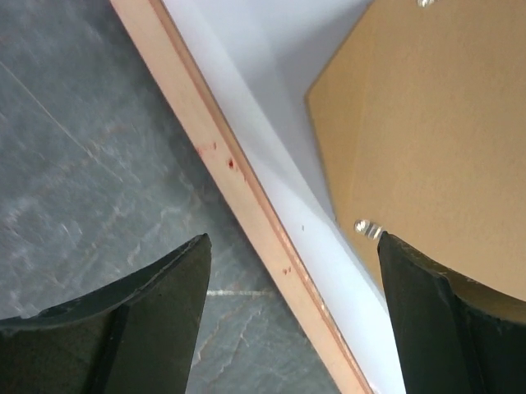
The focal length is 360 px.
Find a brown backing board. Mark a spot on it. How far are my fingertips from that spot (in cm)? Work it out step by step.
Where the fingertips would meet: at (295, 242), depth ~ 14.9 cm
Brown backing board: at (147, 22), depth ~ 16.4 cm
Forward = object depth - fingertip depth = 16.4 - 14.9 = 1.5 cm
Right of the fingertips ~ -6.9 cm
Down from the fingertips ~ -10.0 cm
Total distance = sqrt(forward**2 + right**2 + down**2) = sqrt(1.5**2 + (-6.9)**2 + (-10.0)**2) = 12.2 cm
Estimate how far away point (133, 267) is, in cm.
21.8
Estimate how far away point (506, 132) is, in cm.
22.9
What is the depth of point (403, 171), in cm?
22.8
